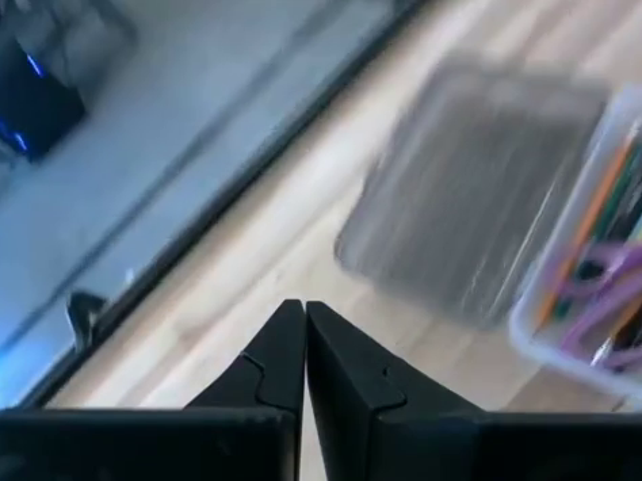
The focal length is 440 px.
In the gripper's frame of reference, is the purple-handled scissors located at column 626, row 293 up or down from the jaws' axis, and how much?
You'd move 6.8 cm down.

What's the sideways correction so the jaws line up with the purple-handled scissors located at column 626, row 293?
Something like 22.0 cm to the right.

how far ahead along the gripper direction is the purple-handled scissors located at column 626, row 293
Around 15.7 cm to go.

